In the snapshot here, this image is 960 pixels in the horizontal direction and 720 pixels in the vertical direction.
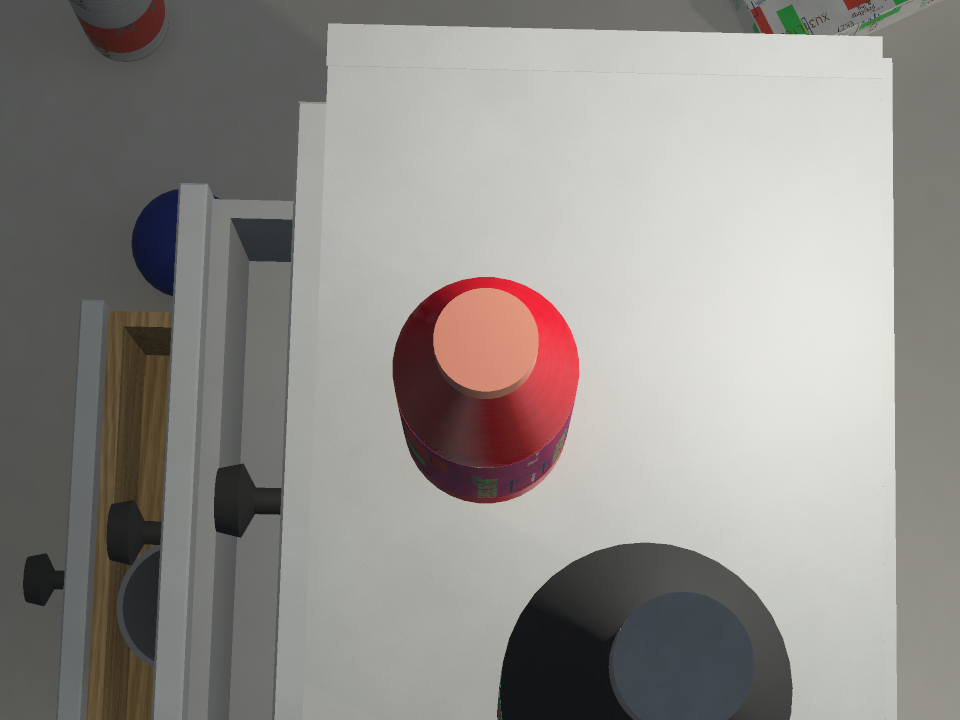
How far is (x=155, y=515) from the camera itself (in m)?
1.28

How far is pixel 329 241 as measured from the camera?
82.2 cm

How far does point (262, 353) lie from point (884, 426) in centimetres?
34.3

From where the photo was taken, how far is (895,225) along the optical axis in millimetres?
1454

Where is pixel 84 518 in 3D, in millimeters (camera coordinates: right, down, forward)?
(-200, 80, 1183)

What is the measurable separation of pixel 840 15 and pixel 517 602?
0.74 meters

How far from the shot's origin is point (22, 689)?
1402 millimetres

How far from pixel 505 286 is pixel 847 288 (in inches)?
6.51

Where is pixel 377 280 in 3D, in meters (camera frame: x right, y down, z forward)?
(-0.036, -0.028, 0.819)

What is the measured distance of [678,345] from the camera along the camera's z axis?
81.5 cm

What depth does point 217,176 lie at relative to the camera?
4.792 feet

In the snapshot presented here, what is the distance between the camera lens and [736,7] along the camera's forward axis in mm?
1469

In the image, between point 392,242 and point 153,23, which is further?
point 153,23

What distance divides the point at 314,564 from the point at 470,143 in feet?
0.52

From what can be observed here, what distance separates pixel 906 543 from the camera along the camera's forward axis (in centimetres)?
141.8

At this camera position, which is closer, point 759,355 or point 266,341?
point 759,355

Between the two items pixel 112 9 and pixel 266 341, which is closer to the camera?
pixel 266 341
